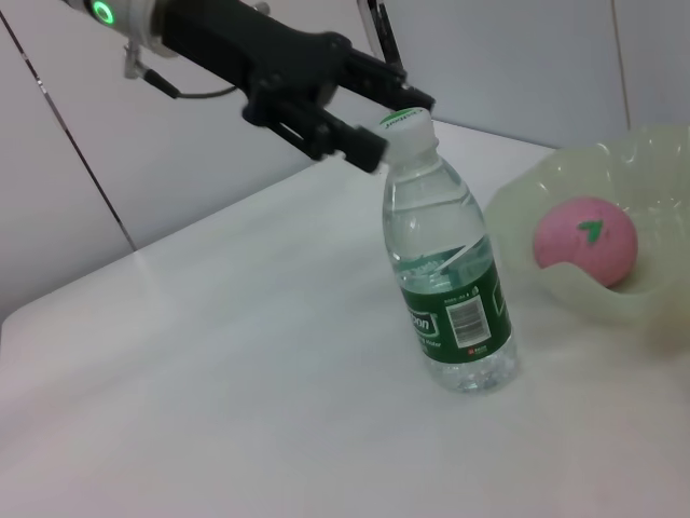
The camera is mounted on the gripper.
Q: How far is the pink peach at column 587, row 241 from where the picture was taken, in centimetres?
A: Somewhere near 44.1 centimetres.
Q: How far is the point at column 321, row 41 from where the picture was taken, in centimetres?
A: Somewhere near 39.0 centimetres.
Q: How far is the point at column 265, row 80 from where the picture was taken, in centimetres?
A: Somewhere near 36.9 centimetres.
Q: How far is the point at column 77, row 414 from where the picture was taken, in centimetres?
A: Somewhere near 55.3 centimetres.
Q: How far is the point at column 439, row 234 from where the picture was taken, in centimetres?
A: Somewhere near 36.9 centimetres.
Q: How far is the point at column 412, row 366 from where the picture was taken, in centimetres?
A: Somewhere near 46.5 centimetres.
